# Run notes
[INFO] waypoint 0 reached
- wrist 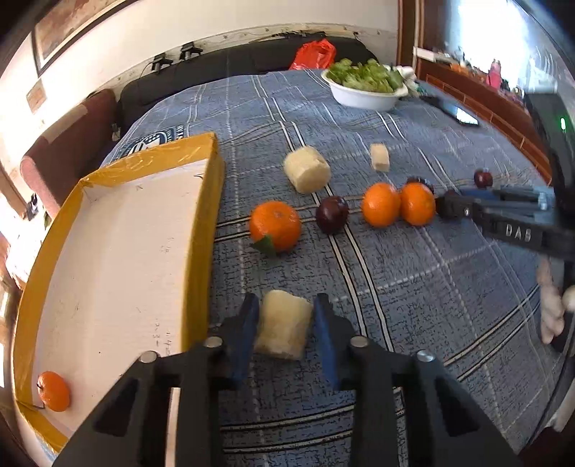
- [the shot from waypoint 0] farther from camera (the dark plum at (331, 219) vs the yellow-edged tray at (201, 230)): the dark plum
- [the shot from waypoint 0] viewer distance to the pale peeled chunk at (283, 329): 4.0 inches
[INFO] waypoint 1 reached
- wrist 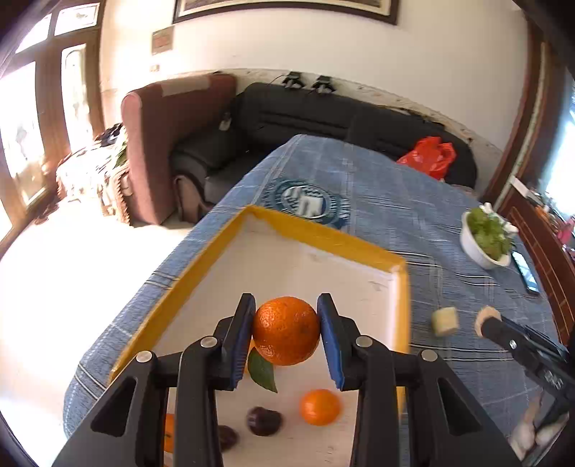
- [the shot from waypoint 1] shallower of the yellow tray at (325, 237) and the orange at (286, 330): the orange
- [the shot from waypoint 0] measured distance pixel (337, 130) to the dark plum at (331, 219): 6.0 inches
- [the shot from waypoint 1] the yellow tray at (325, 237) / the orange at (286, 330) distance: 7.8 inches
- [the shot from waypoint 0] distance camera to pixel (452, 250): 5.9 inches
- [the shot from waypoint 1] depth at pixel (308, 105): 49.7 inches
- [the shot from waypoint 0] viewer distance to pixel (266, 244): 5.6 inches
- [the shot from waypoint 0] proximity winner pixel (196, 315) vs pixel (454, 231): pixel (196, 315)
